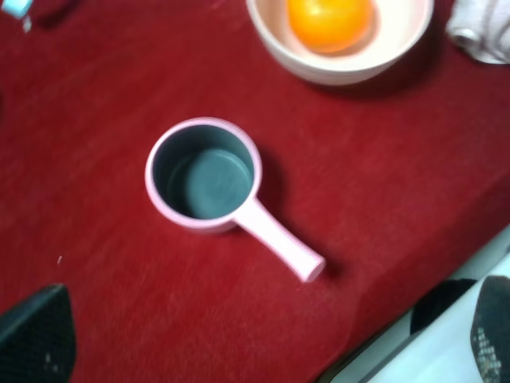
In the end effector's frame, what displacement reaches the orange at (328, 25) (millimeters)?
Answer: right by 57 mm; up by 46 mm; forward by 331 mm
